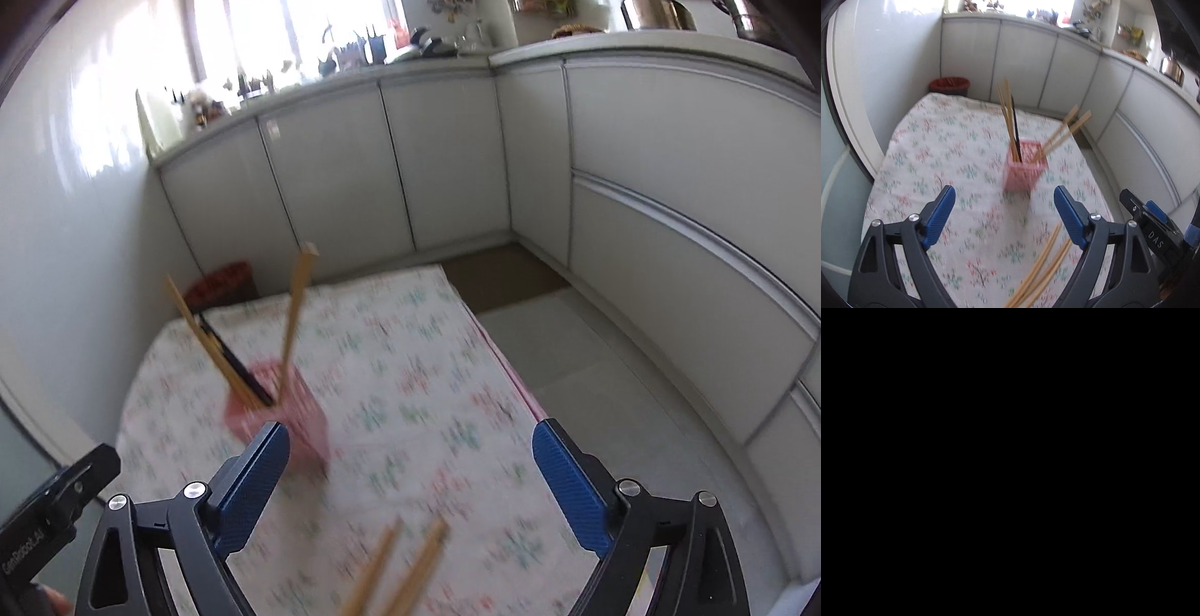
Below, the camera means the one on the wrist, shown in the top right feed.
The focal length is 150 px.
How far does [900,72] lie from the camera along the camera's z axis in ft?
1.401

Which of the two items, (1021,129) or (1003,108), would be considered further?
(1021,129)

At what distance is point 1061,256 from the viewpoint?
0.214 meters

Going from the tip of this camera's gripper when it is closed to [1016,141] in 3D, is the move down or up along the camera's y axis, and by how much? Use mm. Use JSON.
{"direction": "up", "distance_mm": 50}

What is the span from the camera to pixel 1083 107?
3.581 ft

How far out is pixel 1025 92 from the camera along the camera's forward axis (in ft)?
3.434

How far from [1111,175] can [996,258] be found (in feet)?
3.005

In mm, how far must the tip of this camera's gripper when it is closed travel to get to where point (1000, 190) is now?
199

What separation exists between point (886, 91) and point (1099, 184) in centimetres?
120.3

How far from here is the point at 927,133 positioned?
399mm

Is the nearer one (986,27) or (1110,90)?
(986,27)

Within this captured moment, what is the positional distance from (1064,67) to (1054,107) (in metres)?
0.359

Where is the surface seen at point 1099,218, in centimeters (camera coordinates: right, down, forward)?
(5.6, 4.0, 6.4)

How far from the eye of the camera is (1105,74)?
30.57 inches

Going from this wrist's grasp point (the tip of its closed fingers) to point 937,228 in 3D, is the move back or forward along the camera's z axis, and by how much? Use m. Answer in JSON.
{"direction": "back", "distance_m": 0.059}

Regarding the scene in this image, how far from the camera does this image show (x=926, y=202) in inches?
10.32

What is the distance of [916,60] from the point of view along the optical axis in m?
0.528

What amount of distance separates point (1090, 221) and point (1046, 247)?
0.747 ft

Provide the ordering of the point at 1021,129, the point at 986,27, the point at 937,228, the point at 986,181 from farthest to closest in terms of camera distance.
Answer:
1. the point at 986,27
2. the point at 1021,129
3. the point at 986,181
4. the point at 937,228

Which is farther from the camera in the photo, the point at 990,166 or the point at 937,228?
the point at 990,166

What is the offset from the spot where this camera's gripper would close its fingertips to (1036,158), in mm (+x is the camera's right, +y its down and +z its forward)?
(64, -17, 155)

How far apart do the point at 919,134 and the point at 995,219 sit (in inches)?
12.68

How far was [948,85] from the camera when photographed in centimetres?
88.4

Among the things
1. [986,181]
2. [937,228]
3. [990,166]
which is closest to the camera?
[937,228]

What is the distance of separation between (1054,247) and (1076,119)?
1.238 metres

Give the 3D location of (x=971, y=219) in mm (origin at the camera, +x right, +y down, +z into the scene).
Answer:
(-63, 138, 259)

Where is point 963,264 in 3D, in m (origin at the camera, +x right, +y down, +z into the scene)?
(-0.072, 0.203, 0.189)
